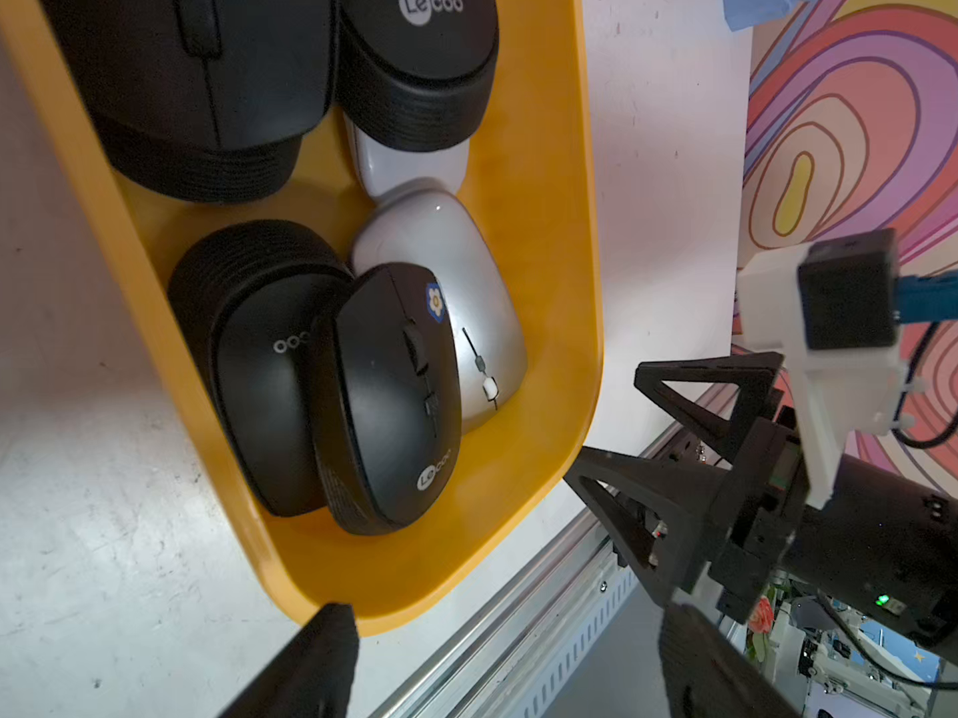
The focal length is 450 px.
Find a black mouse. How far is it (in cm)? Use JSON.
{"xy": [385, 365], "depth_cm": 13.3}
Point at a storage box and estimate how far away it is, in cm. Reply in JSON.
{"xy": [527, 188], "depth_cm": 20.2}
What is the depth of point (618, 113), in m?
0.315
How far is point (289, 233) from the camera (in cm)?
14.3
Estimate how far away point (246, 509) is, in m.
0.103
